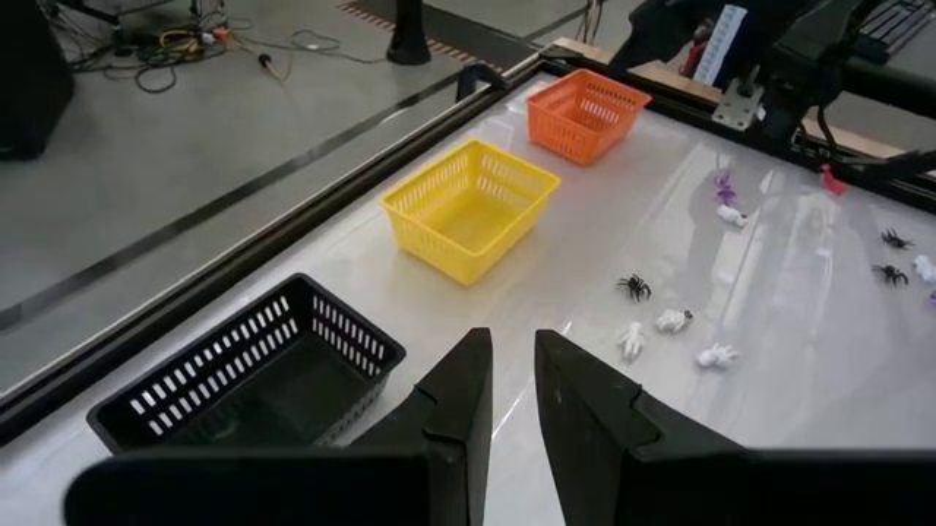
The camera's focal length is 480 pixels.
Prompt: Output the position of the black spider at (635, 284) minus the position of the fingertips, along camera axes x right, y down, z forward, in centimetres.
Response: [15.0, -0.4, 35.4]

